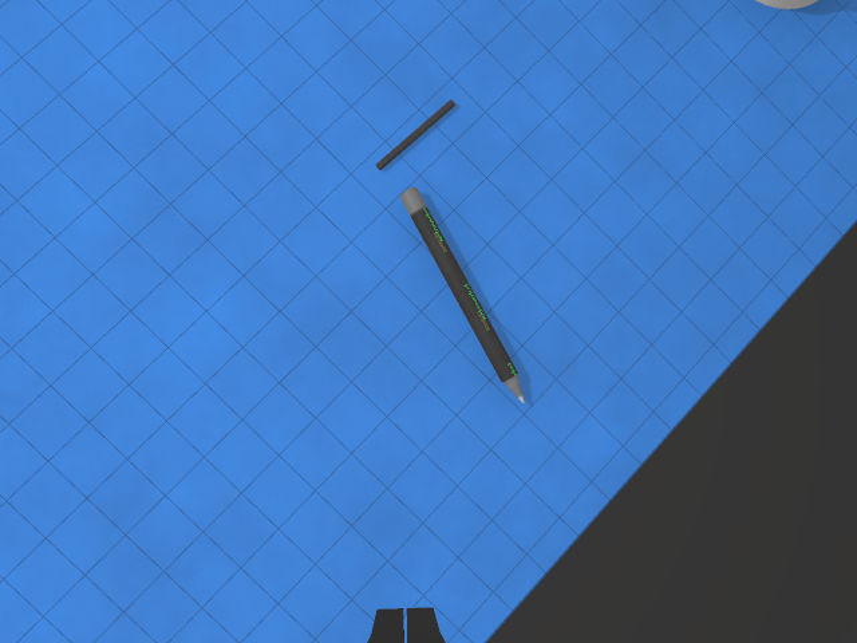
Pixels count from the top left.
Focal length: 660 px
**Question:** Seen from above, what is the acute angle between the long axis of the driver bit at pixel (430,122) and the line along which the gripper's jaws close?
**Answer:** about 42°

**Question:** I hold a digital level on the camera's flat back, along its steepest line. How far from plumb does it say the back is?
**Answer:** about 82°

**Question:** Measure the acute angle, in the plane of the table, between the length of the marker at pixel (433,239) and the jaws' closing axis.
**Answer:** about 62°

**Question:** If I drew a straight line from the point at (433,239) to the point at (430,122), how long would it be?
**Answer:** about 7.2cm

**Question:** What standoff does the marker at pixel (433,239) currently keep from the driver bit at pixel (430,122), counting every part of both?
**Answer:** about 1.9cm

